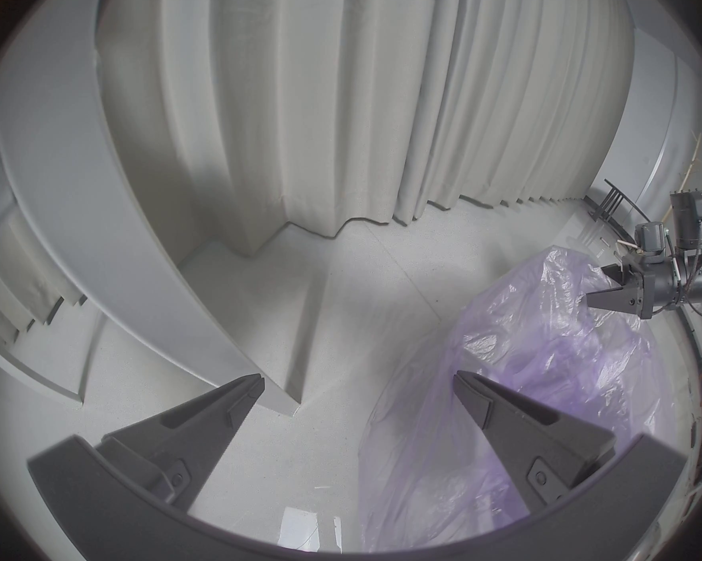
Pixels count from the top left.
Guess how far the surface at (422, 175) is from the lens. ~0.471 metres.
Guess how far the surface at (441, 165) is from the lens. ~0.581 metres.
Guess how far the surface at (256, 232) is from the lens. ~0.450 metres.
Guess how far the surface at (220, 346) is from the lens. ~0.083 metres.
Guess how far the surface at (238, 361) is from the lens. ~0.100 metres.
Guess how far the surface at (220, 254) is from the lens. ~0.473 metres.
